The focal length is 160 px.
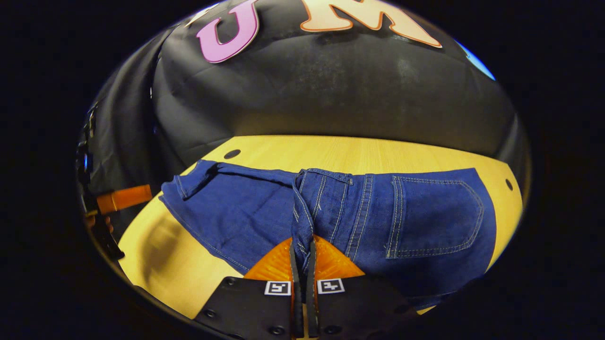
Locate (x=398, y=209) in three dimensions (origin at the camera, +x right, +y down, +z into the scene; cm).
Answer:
(10.3, 4.3, 13.6)

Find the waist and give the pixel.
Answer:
(302,208)

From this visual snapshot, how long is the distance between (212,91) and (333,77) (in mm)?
348

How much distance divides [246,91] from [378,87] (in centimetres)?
33.1

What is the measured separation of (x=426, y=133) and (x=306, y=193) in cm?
35.4

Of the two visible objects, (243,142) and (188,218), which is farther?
(243,142)

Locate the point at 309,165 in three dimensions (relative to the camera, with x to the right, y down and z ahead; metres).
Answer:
(0.013, -0.020, 0.296)

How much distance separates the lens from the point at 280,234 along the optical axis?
0.165 m

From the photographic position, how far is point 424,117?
0.249 m

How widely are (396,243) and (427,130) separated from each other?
0.340m

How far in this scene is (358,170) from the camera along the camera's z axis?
0.260m

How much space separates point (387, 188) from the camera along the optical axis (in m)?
0.165

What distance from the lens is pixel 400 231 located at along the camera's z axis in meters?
0.115

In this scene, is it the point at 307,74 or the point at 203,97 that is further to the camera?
the point at 203,97

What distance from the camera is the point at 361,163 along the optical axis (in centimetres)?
27.5

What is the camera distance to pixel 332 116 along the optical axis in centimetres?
34.3

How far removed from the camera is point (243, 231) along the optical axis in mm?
174

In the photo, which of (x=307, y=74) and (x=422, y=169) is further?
(x=307, y=74)
